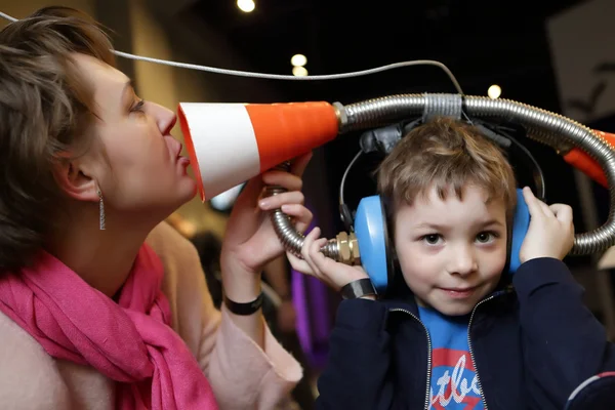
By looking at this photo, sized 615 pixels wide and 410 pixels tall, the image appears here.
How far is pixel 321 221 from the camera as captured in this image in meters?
1.16

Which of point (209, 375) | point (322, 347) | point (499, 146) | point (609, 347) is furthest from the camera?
point (322, 347)

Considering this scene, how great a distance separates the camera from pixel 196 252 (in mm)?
1091

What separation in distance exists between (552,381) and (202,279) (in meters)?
0.67

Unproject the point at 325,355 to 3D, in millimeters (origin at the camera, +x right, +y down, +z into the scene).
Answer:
(43, 357, 1263)

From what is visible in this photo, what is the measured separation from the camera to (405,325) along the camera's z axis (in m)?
0.78

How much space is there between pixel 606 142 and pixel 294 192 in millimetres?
481

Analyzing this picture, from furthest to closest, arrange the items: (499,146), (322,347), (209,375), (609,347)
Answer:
1. (322,347)
2. (209,375)
3. (499,146)
4. (609,347)

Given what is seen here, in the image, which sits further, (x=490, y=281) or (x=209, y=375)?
(x=209, y=375)

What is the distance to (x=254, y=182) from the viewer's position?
0.93 metres

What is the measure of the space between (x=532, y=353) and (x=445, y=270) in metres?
0.15

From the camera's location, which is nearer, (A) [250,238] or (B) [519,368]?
(B) [519,368]

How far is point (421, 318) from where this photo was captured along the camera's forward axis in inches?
31.5

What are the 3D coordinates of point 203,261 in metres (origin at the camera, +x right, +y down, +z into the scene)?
(-0.24, 0.13, 1.21)

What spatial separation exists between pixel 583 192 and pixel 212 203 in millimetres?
782

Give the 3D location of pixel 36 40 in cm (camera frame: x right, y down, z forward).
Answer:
(-37, -23, 73)

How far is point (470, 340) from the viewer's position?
0.75 m

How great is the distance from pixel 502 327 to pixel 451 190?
0.73ft

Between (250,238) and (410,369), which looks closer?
(410,369)

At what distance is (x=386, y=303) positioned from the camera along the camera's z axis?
775mm

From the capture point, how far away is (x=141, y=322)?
81 cm

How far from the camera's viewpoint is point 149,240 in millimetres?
1033

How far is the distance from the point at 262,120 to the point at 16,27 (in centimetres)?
37
